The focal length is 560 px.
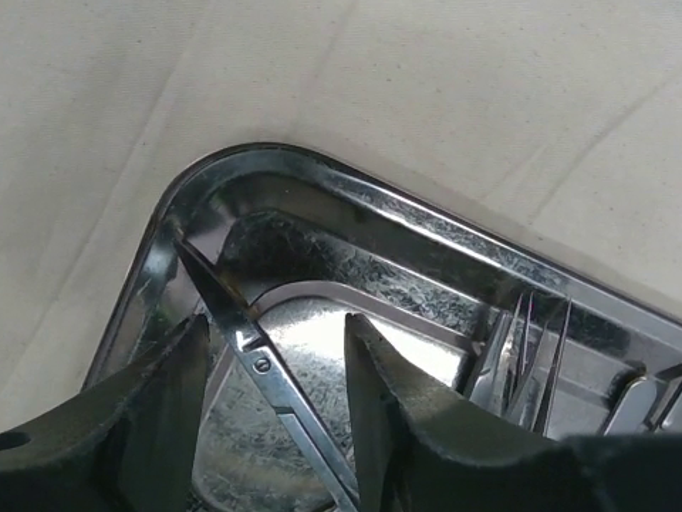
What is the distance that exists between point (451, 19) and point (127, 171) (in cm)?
9.9

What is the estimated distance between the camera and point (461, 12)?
5.91 inches

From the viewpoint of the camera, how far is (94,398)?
0.09 m

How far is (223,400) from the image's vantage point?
0.579 feet

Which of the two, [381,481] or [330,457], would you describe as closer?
[381,481]

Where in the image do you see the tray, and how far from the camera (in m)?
(313, 178), 0.156 m

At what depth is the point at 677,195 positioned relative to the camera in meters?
0.17

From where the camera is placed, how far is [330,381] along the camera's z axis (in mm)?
178

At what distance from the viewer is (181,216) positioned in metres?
0.15

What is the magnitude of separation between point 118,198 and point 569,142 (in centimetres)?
13.2

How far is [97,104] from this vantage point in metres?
0.15

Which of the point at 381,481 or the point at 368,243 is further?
the point at 368,243

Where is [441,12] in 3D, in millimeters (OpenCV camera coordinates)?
(27, -66, 150)

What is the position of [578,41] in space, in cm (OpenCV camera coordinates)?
(6.7, -6.0, 15.7)

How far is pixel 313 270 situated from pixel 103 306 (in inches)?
2.54

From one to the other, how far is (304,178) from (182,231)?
0.04 metres

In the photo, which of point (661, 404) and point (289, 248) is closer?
point (289, 248)

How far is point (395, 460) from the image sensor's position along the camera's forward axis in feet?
0.24
